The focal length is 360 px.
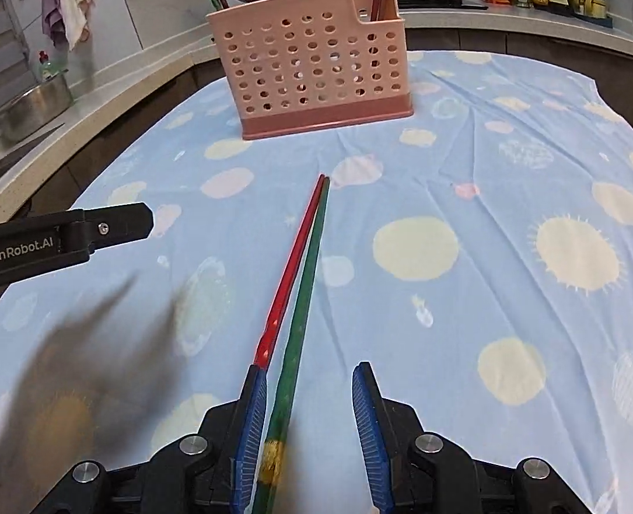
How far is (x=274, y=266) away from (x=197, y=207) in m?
0.111

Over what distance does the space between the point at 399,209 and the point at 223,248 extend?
0.399ft

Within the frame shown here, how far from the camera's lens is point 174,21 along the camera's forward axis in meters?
0.934

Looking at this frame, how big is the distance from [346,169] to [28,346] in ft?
0.963

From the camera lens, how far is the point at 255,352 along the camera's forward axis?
17.6 cm

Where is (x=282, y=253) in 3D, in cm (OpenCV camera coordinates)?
(-2.1, -0.2, 22.6)

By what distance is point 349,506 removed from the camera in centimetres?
11.4

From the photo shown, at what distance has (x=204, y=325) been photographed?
0.638 ft

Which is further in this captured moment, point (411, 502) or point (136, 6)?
point (136, 6)

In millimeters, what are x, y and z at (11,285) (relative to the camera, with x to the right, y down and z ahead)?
(-319, 22, 280)

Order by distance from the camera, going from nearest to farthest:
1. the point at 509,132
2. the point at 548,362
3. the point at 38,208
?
1. the point at 548,362
2. the point at 509,132
3. the point at 38,208

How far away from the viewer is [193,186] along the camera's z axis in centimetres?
31.5

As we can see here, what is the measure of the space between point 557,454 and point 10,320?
40.3 centimetres

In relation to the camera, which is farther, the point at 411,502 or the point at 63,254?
the point at 63,254

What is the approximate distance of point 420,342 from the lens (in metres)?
0.164

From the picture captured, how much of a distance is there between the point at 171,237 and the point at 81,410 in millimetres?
146

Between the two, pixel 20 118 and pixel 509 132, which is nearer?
pixel 509 132

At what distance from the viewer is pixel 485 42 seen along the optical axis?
0.690 m

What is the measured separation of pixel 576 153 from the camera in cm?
26.1

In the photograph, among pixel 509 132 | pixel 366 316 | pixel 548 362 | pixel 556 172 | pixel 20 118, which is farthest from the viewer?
pixel 20 118

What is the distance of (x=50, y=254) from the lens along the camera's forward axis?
99 mm

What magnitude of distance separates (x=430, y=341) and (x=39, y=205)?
0.563 m

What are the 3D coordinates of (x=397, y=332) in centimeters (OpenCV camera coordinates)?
(3.9, 3.6, 17.0)
